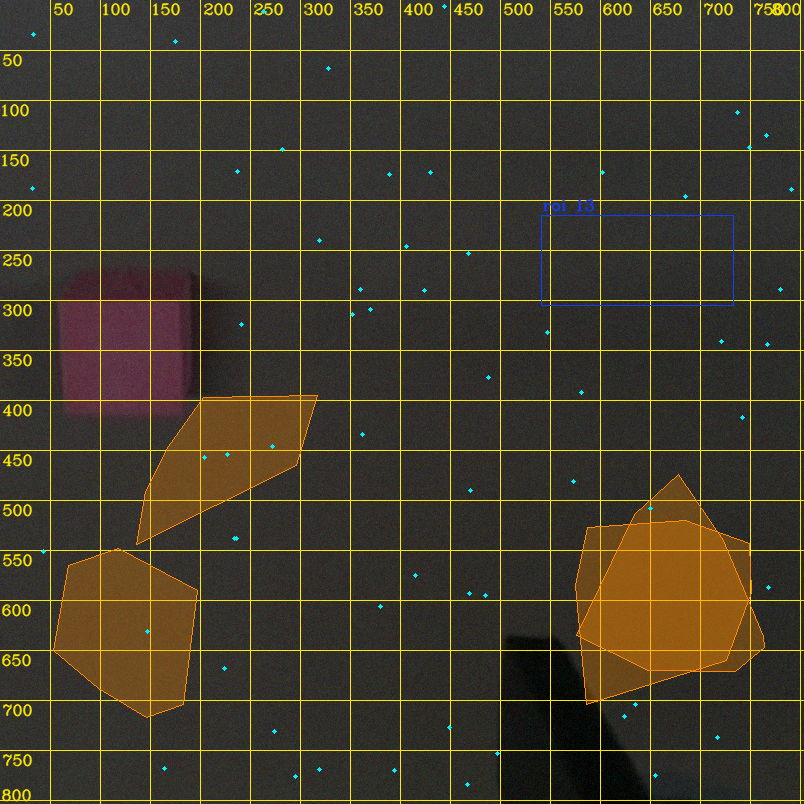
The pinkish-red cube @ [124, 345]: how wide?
The span of the pinkish-red cube @ [124, 345] from edge to edge is 6.5 cm.
